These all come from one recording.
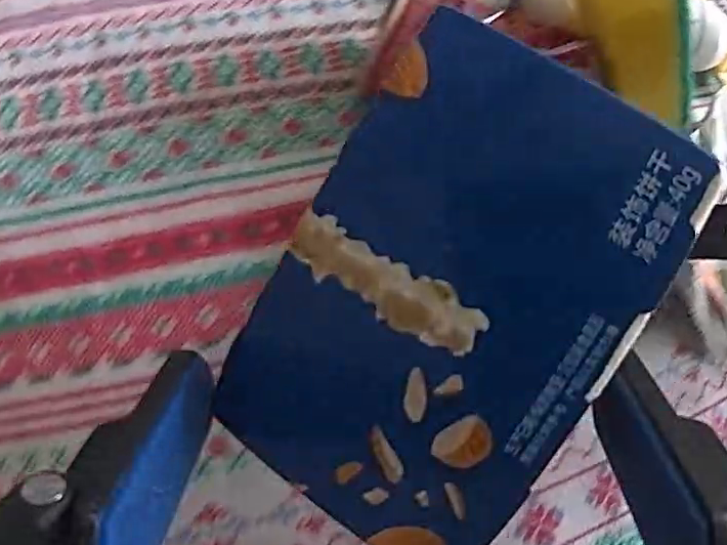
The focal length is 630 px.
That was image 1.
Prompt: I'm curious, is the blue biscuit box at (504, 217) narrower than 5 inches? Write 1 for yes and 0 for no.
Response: 1

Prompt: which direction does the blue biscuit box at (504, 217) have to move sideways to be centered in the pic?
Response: Left

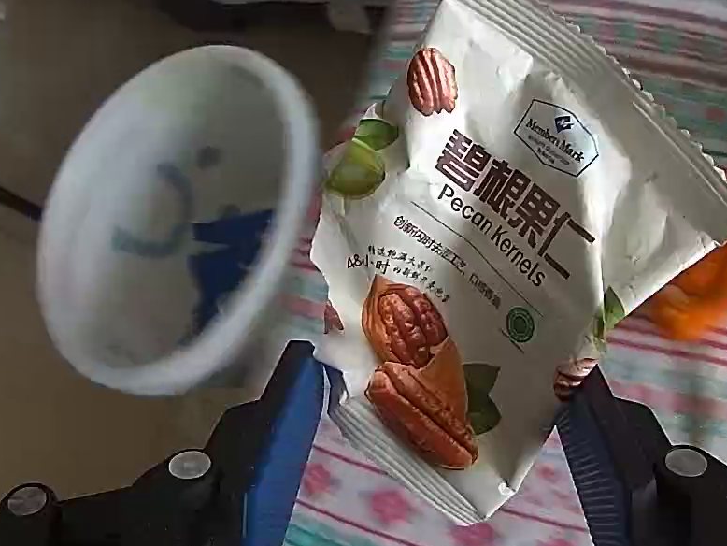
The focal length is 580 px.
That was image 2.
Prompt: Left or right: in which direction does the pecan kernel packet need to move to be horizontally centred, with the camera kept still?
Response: Left

